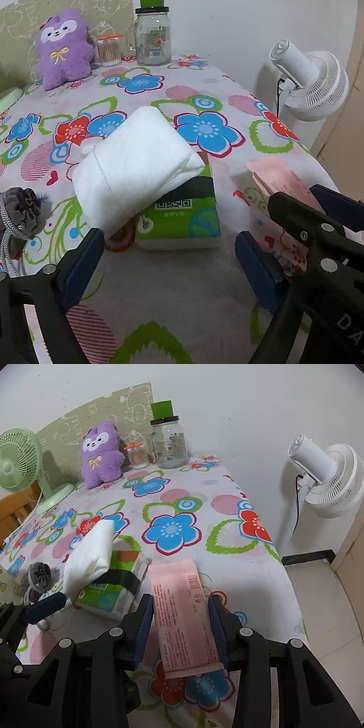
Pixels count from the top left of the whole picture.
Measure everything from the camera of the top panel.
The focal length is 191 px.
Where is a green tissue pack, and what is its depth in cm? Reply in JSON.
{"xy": [182, 216], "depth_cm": 11.4}
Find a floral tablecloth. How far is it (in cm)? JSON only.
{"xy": [197, 93], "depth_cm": 27.4}
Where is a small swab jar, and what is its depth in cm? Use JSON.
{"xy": [109, 50], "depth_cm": 36.5}
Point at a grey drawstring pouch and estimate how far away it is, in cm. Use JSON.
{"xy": [14, 214], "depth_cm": 10.7}
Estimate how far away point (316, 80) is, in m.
0.402
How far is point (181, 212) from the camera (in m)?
0.116
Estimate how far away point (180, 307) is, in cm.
10.1
